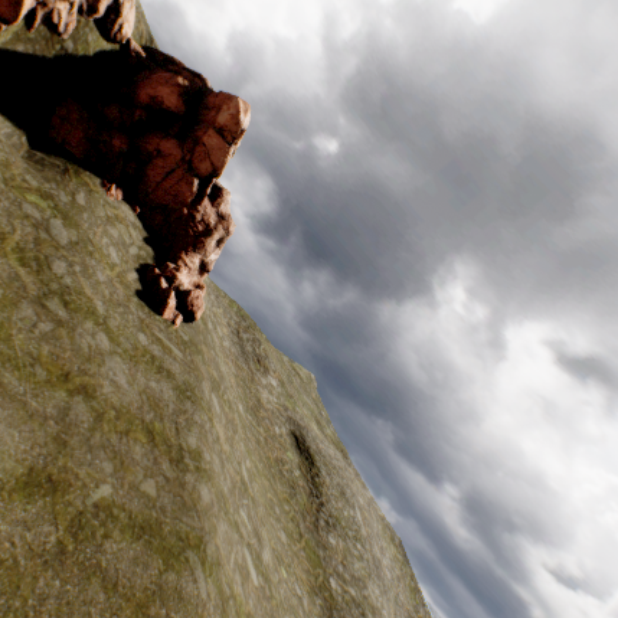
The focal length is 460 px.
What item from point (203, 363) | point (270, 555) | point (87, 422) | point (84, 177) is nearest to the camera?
point (87, 422)

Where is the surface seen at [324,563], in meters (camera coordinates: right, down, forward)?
(0.89, 16.01, 30.72)

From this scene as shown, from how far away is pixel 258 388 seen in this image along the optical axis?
41.9 meters

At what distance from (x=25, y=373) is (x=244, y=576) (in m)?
11.0

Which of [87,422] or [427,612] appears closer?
[87,422]

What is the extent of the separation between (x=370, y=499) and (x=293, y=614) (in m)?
39.2

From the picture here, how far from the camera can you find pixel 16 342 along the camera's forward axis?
1256cm

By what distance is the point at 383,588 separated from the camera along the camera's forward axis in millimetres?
38971

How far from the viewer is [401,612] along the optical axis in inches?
1694

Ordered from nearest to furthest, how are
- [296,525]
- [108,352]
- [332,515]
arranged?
[108,352], [296,525], [332,515]

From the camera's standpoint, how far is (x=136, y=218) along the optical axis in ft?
73.2

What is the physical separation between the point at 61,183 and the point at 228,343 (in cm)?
2486

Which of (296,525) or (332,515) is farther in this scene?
(332,515)

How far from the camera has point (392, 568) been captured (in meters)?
46.9

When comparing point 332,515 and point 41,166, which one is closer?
point 41,166

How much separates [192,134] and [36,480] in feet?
58.5

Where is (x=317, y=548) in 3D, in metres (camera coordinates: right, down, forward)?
(0.44, 15.40, 31.43)

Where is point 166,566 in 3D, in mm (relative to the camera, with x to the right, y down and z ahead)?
(-3867, 6835, 12871)

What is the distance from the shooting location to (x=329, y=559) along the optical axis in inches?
1240

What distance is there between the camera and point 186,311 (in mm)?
21900

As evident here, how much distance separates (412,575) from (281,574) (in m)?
35.4

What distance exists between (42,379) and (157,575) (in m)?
6.02

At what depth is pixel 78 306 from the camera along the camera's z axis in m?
15.4
